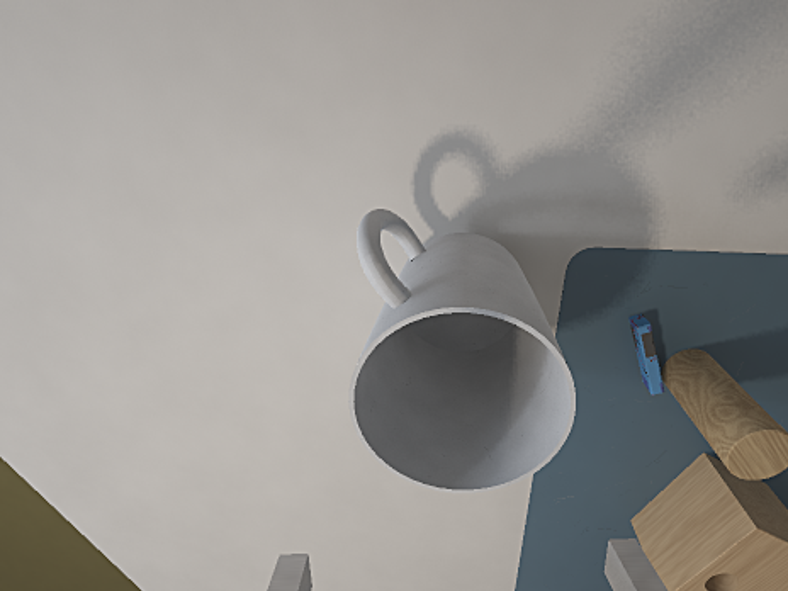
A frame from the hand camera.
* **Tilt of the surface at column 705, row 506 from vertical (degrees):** 0°
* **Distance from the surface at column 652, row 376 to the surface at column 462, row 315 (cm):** 13 cm
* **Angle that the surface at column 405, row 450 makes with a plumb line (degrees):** 1°
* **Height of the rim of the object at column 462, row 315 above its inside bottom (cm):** 12 cm
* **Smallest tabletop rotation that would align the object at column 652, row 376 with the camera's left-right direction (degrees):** 66°
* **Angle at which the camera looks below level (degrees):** 66°
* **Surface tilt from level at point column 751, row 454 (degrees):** 0°
